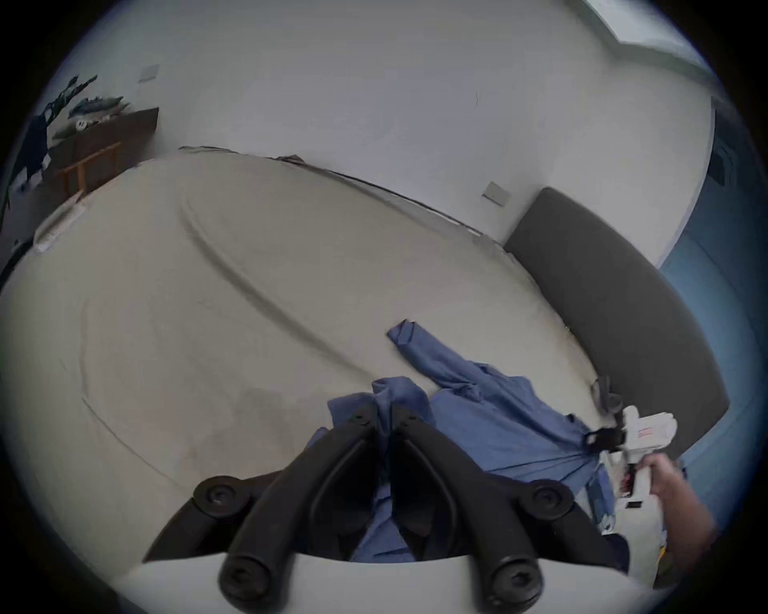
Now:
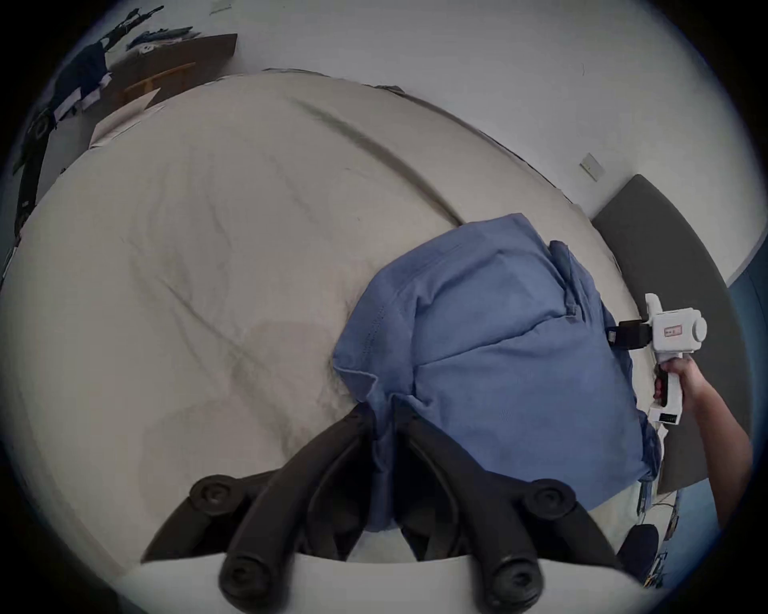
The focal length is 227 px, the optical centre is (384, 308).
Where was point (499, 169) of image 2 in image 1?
[375, 234]
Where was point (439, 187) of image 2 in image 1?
[279, 294]
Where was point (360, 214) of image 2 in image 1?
[201, 348]
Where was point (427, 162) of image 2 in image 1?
[278, 263]
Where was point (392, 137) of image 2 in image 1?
[254, 240]
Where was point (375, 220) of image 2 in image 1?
[211, 352]
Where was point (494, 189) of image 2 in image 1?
[353, 267]
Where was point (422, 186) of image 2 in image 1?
[261, 300]
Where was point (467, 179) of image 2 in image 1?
[319, 269]
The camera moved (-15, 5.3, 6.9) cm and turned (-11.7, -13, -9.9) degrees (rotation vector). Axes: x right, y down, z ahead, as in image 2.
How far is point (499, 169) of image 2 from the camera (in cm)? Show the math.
In image 1: (375, 234)
Lens distortion: too large to triangulate
Depth: about 48.3 cm
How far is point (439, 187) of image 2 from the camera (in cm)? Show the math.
In image 1: (279, 294)
Lens distortion: too large to triangulate
Depth: about 28.1 cm
